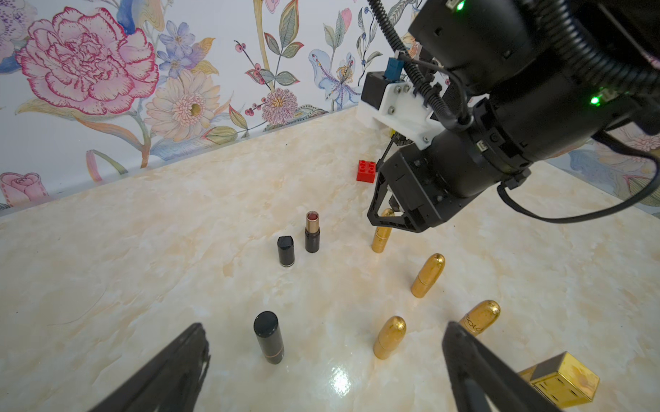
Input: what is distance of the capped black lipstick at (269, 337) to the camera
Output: 19.6 cm
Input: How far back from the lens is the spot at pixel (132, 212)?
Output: 36.5 cm
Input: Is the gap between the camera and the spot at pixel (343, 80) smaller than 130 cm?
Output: yes
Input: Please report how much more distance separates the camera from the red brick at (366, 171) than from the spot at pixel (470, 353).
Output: 36.1 cm
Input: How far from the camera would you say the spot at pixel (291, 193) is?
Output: 41.5 cm
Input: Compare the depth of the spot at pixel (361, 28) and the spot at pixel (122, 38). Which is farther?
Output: the spot at pixel (361, 28)
